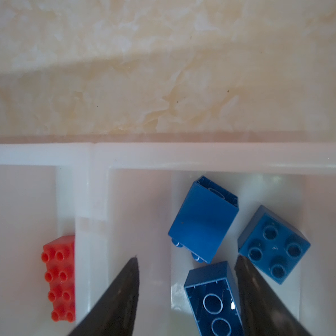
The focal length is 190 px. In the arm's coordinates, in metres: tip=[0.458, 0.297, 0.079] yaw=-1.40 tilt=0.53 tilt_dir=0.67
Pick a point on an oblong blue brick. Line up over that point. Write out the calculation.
Oblong blue brick: pixel (211, 302)
Spot straight below the gripper: (195, 245)
Offset right in the picture ≈ 0.008 m
Offset up in the picture ≈ -0.043 m
Picture right, in the arm's axes = (cos(yaw), sin(yaw)) = (cos(-1.40), sin(-1.40)) = (0.170, -0.985)
Picture up, in the arm's axes = (-sin(yaw), cos(yaw)) = (0.985, 0.170)
Move = offset right × picture right + offset up × picture up = 0.008 × (0.170, -0.985) + (-0.043) × (0.985, 0.170) = (-0.041, -0.015) m
Target = tip + move = (0.458, 0.297) + (-0.041, -0.015) = (0.417, 0.282) m
Length of the move = √((-0.041)² + (-0.015)²) = 0.044 m
Already lined up (within 0.02 m)? 0.044 ≥ 0.02, so no
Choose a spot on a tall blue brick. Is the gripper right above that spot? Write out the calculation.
Tall blue brick: pixel (203, 221)
Spot straight below the gripper: (195, 245)
Offset right in the picture ≈ 0.006 m
Offset up in the picture ≈ 0.014 m
Picture right, in the arm's axes = (cos(yaw), sin(yaw)) = (cos(-1.40), sin(-1.40)) = (0.170, -0.985)
Picture up, in the arm's axes = (-sin(yaw), cos(yaw)) = (0.985, 0.170)
Move = offset right × picture right + offset up × picture up = 0.006 × (0.170, -0.985) + 0.014 × (0.985, 0.170) = (0.015, -0.004) m
Target = tip + move = (0.458, 0.297) + (0.015, -0.004) = (0.473, 0.293) m
Length of the move = √(0.015² + (-0.004)²) = 0.016 m
Lined up (within 0.02 m)? 0.016 < 0.02, so yes
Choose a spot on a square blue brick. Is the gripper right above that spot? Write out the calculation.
Square blue brick: pixel (273, 244)
Spot straight below the gripper: (195, 245)
Offset right in the picture ≈ 0.048 m
Offset up in the picture ≈ 0.000 m
Picture right, in the arm's axes = (cos(yaw), sin(yaw)) = (cos(-1.40), sin(-1.40)) = (0.170, -0.985)
Picture up, in the arm's axes = (-sin(yaw), cos(yaw)) = (0.985, 0.170)
Move = offset right × picture right + offset up × picture up = 0.048 × (0.170, -0.985) + 0.000 × (0.985, 0.170) = (0.008, -0.047) m
Target = tip + move = (0.458, 0.297) + (0.008, -0.047) = (0.466, 0.250) m
Length of the move = √(0.008² + (-0.047)²) = 0.048 m
Lined up (within 0.02 m)? 0.048 ≥ 0.02, so no
